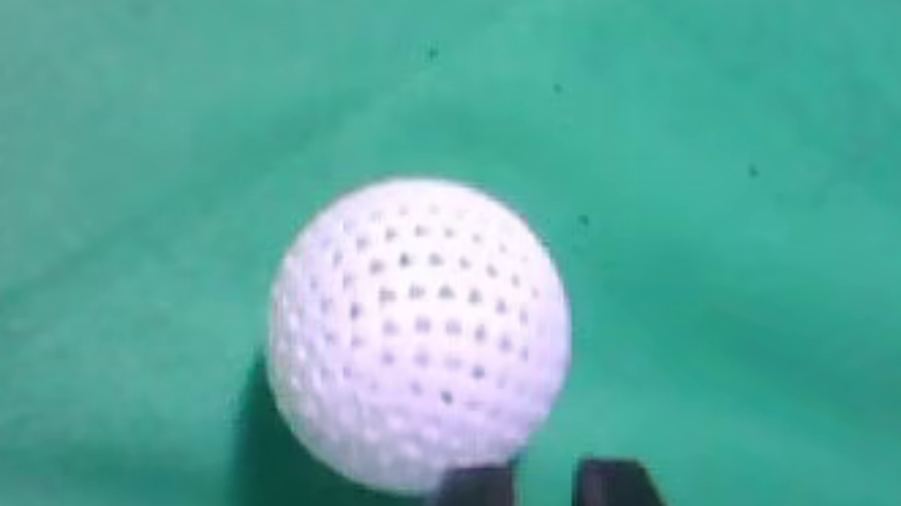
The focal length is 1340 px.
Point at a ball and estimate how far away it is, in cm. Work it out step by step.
Pixel: (415, 306)
Opposite edges: (270, 385), (558, 279)
Size in pixels = √((558 − 270)² + (385 − 279)²) = 307 px
Real size ≈ 3.9 cm
Distance from the camera = focal length × real size ÷ size in pixels = 1340 × 3.9 ÷ 307 = 17.0 cm
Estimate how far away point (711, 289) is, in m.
0.21
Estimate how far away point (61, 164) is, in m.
0.20
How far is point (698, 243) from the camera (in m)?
0.21
